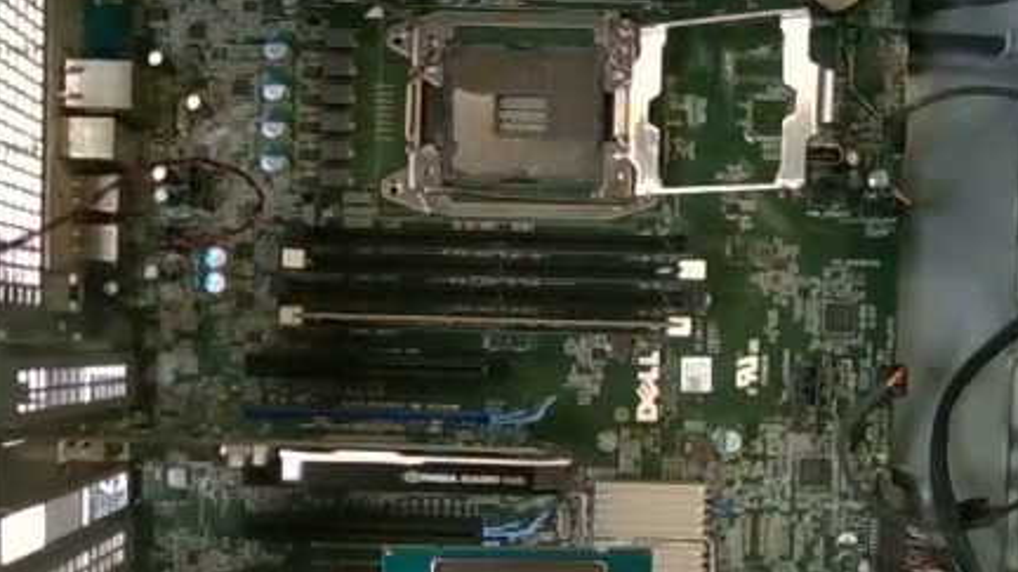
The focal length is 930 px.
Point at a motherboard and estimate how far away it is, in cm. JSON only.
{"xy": [514, 248], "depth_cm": 34.8}
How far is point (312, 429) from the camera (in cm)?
35.2
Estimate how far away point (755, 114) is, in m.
0.348
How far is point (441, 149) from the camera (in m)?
0.346
